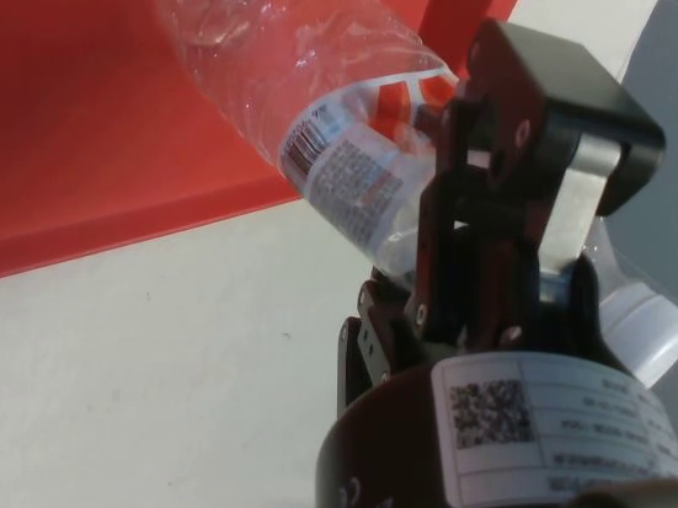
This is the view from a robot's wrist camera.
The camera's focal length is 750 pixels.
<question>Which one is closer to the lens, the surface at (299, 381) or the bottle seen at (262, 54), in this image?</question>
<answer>the bottle seen at (262, 54)</answer>
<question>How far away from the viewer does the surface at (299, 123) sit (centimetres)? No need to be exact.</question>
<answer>23 cm</answer>
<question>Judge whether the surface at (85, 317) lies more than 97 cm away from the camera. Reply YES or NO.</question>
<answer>NO</answer>
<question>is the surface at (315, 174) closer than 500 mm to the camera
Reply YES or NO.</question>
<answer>YES</answer>
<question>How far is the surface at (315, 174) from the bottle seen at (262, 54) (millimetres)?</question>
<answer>49 mm</answer>
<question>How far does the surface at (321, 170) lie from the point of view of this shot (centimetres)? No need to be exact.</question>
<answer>23 cm</answer>
